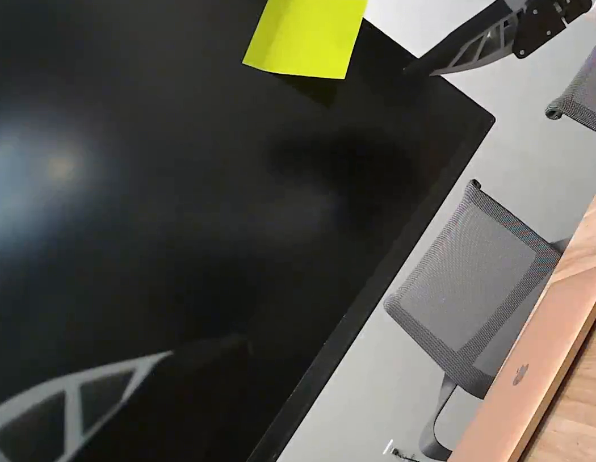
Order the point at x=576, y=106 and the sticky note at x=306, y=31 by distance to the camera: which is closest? the sticky note at x=306, y=31
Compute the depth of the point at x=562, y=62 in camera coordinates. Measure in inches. ~74.2 inches
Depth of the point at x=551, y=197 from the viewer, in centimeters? ~211.7 centimeters
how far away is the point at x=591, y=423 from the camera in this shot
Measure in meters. ~0.425 meters
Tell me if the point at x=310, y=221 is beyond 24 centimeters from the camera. yes
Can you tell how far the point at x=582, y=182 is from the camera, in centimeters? ~203.3 centimeters
